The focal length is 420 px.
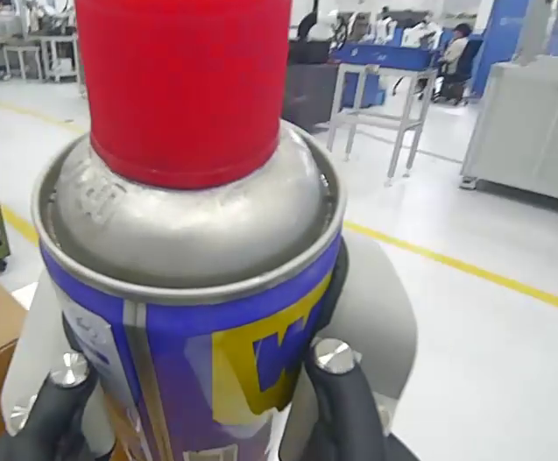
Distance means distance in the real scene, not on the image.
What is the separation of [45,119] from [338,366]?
4783mm

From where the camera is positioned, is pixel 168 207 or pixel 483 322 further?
pixel 483 322

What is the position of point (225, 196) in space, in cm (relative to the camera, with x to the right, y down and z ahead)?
(-1.0, -0.6, 7.1)

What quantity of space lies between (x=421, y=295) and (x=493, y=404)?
0.633 metres

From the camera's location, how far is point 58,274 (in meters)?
0.071

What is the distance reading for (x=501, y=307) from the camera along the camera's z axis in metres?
2.021

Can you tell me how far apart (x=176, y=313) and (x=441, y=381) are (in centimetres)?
167.2

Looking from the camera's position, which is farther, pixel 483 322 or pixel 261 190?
pixel 483 322

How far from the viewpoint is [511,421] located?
1.412 m

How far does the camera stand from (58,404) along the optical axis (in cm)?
7.2

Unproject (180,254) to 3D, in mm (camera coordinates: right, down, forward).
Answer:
(-17, 4, 68)

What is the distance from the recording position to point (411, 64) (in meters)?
3.284

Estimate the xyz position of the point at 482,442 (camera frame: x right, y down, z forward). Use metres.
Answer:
(0.617, 0.650, 1.320)

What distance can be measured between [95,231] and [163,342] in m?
0.023

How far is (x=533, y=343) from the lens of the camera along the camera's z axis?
1.799 metres

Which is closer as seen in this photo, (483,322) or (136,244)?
(136,244)

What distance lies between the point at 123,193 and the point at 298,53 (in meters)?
4.739

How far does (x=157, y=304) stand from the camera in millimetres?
68

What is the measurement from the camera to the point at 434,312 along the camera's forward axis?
192.8cm

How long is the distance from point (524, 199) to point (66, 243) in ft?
12.239

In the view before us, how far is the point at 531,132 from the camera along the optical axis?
307.2 cm
